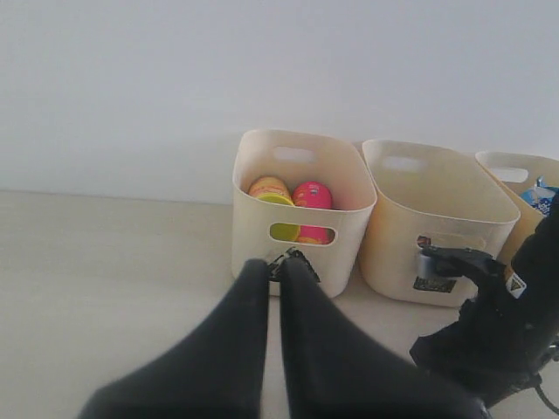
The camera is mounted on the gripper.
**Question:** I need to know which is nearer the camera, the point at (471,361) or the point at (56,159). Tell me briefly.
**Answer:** The point at (471,361) is closer to the camera.

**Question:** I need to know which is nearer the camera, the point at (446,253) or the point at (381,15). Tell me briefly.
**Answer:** The point at (446,253) is closer to the camera.

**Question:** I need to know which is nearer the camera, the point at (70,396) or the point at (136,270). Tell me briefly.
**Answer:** The point at (70,396) is closer to the camera.

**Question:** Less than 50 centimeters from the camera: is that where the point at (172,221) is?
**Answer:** Nope.

